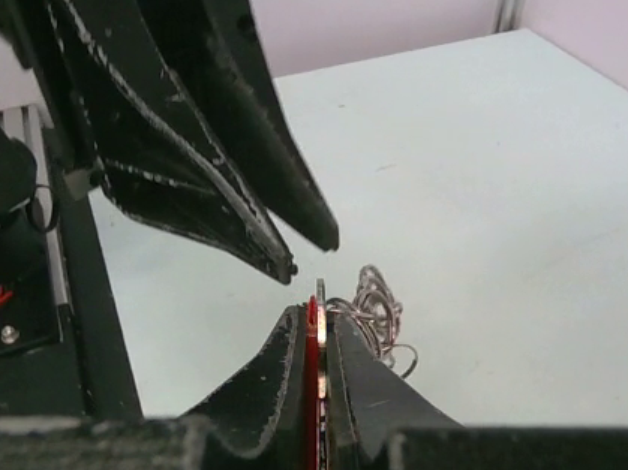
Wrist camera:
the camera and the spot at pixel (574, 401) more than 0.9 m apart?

No

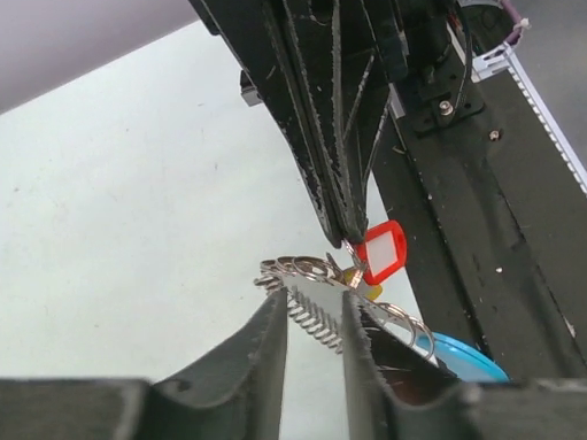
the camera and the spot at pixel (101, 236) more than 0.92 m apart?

No

